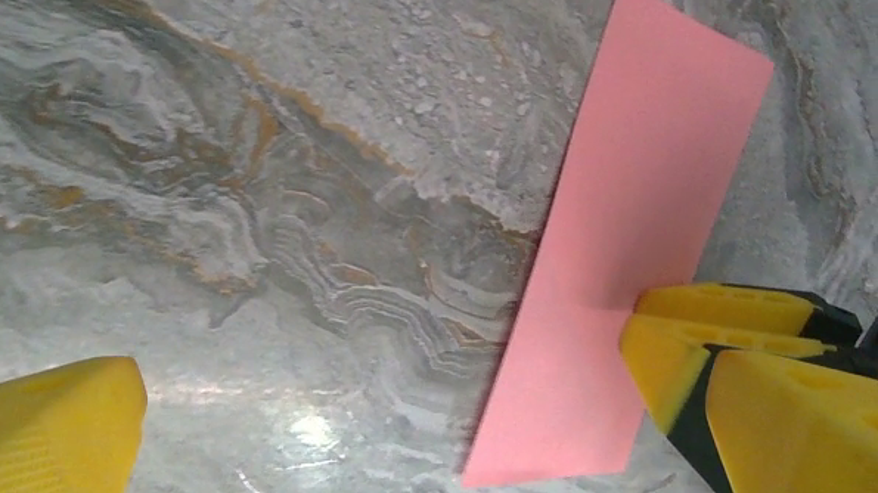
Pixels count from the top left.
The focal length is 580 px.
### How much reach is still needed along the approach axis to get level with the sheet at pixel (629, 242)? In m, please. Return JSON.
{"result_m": 0.132}

